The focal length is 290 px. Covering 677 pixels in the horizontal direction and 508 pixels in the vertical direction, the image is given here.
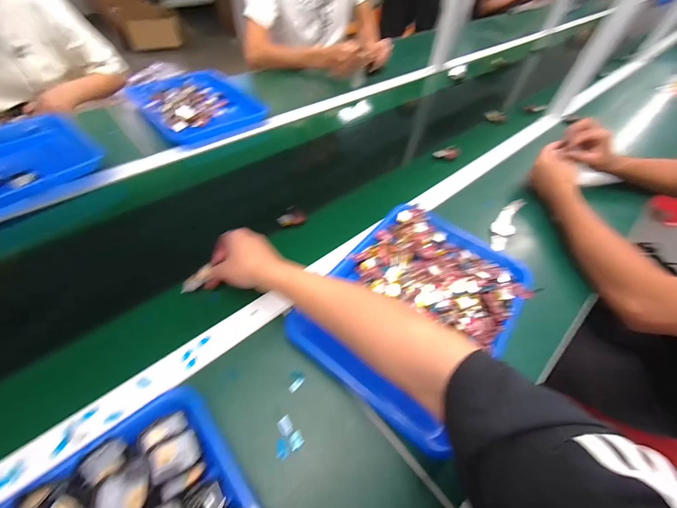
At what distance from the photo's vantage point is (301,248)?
70.3cm

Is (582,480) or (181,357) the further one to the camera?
(181,357)

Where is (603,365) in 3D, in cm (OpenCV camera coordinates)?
(59.7, 25.2, 65.7)

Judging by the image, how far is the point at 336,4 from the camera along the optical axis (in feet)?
3.26

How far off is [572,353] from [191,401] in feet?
2.71

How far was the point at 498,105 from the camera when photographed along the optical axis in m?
1.56

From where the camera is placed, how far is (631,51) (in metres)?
1.27

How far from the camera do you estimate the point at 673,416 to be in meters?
0.56

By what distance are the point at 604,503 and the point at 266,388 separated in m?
0.30

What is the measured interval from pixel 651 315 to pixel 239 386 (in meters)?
0.57

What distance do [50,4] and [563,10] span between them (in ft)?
6.40

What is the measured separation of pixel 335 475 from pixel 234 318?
22.4cm

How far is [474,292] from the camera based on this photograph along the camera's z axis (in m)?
0.45

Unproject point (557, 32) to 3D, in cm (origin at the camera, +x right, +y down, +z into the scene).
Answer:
(94.1, -95.3, 125.4)

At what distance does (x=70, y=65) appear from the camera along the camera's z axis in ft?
2.63

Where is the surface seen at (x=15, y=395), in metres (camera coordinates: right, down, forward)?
(-0.724, 0.316, 0.652)

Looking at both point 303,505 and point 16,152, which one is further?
point 16,152

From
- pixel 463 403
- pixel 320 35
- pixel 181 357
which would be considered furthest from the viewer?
pixel 320 35

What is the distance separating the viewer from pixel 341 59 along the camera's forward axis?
87.8 cm

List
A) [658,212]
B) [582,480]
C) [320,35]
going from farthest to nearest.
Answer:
[658,212], [320,35], [582,480]

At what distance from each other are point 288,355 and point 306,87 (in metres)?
0.91

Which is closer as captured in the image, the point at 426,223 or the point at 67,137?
the point at 426,223

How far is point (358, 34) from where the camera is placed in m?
1.10
